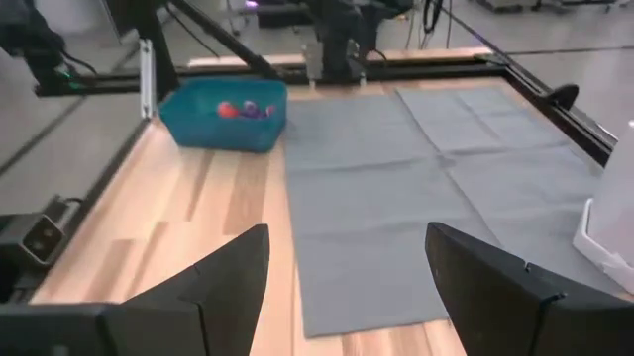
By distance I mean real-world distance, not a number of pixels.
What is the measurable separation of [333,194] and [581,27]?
447.5cm

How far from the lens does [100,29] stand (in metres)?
3.25

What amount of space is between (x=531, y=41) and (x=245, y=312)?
4041mm

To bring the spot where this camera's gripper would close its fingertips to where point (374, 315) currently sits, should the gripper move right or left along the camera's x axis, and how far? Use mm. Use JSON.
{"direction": "right", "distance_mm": 45}

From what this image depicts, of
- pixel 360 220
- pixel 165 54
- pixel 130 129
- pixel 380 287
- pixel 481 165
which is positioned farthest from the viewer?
pixel 165 54

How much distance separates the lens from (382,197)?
43.1cm

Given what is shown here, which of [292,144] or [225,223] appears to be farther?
[292,144]

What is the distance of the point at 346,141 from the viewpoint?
20.83 inches

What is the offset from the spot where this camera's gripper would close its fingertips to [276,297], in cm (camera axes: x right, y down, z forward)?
(-5.2, 10.2, 21.9)

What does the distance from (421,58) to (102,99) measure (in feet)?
2.35

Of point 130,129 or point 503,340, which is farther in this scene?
point 130,129

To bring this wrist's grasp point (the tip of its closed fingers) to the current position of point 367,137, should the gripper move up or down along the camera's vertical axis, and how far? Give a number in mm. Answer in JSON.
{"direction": "up", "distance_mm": 88}

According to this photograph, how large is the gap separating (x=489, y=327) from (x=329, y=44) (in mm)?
652

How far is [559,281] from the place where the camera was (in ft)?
0.21

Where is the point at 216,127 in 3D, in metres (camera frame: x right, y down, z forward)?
(-0.154, -0.080, 0.487)

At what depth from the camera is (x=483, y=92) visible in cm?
64.7

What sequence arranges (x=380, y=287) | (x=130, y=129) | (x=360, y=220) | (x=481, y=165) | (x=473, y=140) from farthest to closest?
(x=130, y=129), (x=473, y=140), (x=481, y=165), (x=360, y=220), (x=380, y=287)

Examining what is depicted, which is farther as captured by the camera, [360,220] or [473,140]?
[473,140]

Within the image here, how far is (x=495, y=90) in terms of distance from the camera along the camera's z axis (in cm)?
65.3

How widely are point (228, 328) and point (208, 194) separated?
399 mm

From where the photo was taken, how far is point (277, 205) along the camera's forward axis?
42.6 centimetres

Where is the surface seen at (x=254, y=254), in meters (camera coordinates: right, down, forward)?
(-0.017, 0.020, 0.086)

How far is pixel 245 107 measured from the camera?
53.8 cm

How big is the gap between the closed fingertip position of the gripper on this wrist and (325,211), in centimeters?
30.8

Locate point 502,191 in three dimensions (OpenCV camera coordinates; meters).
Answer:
(0.251, 0.016, 0.432)

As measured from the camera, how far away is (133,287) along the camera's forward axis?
13.37 inches

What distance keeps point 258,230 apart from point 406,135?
18.86 inches
